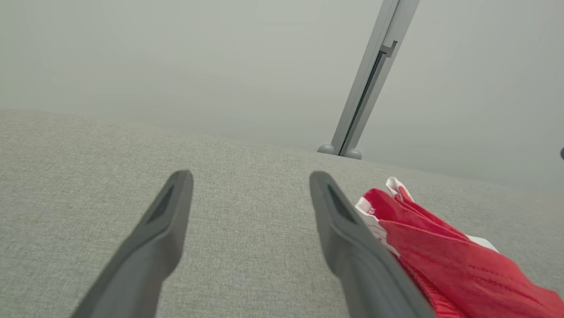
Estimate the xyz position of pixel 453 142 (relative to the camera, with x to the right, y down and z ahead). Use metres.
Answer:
(0.435, -0.042, 0.822)

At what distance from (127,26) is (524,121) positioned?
0.951 meters

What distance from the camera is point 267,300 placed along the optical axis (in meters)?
0.228

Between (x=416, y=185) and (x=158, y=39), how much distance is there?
57.6cm

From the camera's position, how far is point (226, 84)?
71.4cm

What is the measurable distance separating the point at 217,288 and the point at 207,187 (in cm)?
12.4

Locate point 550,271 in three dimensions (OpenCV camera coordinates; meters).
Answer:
(0.279, 0.117, 0.334)

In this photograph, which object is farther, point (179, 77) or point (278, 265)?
point (179, 77)

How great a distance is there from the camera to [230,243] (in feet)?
0.878

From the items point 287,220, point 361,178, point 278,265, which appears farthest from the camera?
point 361,178

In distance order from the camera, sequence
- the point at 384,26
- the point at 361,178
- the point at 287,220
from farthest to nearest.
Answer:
the point at 384,26, the point at 361,178, the point at 287,220

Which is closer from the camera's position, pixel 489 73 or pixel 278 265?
pixel 278 265

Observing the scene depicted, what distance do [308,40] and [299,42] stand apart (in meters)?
0.020

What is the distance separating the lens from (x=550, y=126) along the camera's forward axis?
0.801 meters

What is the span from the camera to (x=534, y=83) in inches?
29.29

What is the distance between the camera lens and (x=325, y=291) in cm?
24.7

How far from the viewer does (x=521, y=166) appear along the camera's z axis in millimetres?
857

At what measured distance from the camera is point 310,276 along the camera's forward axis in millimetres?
257

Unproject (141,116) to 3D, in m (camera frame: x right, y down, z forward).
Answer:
(-0.339, -0.104, 0.744)

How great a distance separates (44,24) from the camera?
0.628 meters

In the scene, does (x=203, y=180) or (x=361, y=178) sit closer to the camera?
(x=203, y=180)

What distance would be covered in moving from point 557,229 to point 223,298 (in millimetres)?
447

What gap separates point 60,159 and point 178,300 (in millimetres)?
219
